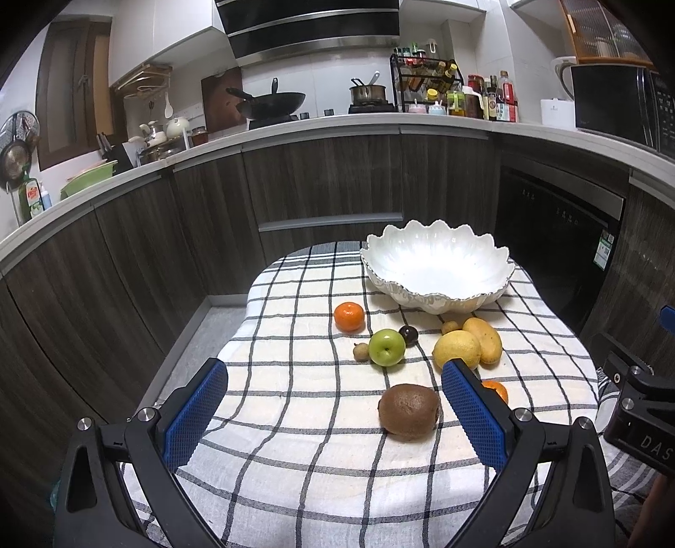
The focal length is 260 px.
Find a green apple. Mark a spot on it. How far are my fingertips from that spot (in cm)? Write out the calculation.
Where the fingertips would meet: pixel (334, 354), depth ≈ 13.1 cm
Green apple: pixel (387, 343), depth ≈ 31.2 cm
Ahead = object depth - fingertip depth = 31.2 - 13.1 = 18.1 cm
Right of the fingertips ≈ 6.6 cm
Down from the fingertips ≈ 3.5 cm
Distance = √(ahead² + right² + down²) = √(18.1² + 6.6² + 3.5²) = 19.6 cm
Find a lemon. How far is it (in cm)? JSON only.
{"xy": [458, 343], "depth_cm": 27.8}
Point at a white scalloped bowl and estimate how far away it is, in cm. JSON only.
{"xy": [437, 269], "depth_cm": 50.8}
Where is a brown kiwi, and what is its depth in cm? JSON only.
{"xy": [409, 408], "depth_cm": 22.2}
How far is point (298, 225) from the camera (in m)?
1.024
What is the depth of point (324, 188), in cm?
93.5
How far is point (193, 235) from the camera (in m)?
1.064
